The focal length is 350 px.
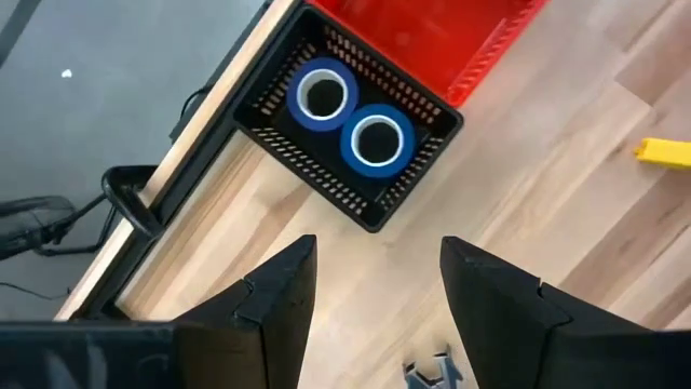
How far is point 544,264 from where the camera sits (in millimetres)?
309

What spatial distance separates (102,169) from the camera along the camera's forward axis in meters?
1.314

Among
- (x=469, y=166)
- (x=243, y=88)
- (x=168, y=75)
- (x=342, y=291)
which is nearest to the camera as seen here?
(x=243, y=88)

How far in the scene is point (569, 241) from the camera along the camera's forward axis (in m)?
0.305

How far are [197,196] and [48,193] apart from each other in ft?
4.700

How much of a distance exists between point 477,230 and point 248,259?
220mm

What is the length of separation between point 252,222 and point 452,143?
0.670 feet

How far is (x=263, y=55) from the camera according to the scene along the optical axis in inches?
12.17

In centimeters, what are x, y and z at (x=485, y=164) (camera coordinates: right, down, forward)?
(12.2, -2.9, 31.1)

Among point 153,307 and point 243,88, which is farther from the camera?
point 153,307

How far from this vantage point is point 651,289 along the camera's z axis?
0.298 m

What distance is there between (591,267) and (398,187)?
185 millimetres

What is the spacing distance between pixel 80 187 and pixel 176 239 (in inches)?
51.16

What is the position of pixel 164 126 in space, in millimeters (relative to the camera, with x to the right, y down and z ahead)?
(-669, -259, 1269)

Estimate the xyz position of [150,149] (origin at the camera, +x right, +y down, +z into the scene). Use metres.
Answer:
(-0.728, -0.178, 1.281)

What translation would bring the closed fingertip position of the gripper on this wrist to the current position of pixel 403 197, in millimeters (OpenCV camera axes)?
(32, -20, 158)

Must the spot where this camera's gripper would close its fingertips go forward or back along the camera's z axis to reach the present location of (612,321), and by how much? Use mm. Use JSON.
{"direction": "back", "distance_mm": 50}

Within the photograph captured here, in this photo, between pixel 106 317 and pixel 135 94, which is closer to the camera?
pixel 106 317

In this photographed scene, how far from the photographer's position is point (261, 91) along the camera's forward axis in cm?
29.7

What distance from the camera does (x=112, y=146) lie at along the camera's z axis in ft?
4.278

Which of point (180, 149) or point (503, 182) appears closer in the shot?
point (503, 182)

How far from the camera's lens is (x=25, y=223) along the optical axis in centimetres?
106.9

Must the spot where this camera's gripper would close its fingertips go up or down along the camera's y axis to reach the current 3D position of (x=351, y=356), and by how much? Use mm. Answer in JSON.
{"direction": "down", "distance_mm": 135}

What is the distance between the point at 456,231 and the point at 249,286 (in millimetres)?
273

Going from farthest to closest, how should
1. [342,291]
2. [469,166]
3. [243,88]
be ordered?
[342,291], [469,166], [243,88]

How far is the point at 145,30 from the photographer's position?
49.76 inches

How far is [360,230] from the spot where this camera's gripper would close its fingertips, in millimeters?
221
